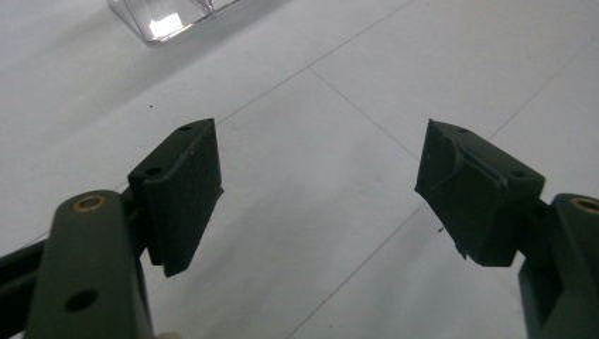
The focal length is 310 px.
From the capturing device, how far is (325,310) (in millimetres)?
113

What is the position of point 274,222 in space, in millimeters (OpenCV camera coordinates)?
(-10, 22, 129)

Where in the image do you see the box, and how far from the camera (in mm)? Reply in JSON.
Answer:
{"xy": [170, 19], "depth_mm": 187}

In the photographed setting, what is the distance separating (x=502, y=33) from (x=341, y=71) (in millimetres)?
100

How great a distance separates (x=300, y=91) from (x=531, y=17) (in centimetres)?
15.1

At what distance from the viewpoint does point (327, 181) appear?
0.452 ft

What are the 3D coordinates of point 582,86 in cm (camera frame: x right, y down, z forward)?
(14.9, -4.4, 16.0)

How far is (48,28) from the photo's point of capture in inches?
7.19

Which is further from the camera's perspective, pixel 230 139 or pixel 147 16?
pixel 147 16

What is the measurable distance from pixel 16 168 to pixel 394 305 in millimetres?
174

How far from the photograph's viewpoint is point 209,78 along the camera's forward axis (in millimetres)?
165

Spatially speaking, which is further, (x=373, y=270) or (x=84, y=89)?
(x=84, y=89)

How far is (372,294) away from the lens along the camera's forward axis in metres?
0.115

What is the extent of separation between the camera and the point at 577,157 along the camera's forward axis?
0.461ft

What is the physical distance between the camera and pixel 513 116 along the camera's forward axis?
152 mm

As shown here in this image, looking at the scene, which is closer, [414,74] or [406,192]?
[406,192]

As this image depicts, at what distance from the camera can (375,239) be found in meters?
0.126

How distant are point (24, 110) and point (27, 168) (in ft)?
0.120
